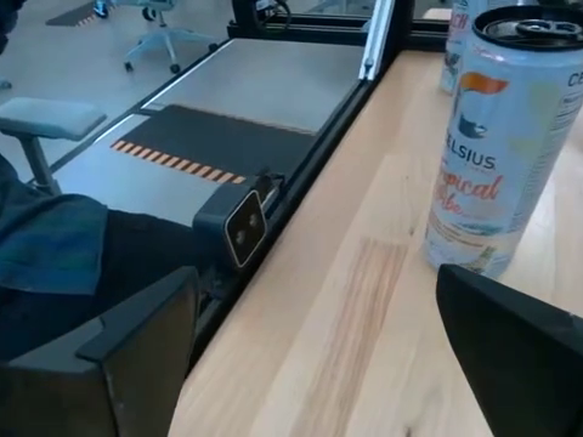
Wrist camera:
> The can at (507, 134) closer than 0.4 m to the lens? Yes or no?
Yes.
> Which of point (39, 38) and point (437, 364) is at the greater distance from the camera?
Point (39, 38).
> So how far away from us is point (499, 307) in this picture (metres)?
0.08 m.
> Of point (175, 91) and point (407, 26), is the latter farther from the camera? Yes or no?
No.
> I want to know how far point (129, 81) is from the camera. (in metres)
2.54 m.
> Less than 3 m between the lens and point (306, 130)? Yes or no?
Yes.
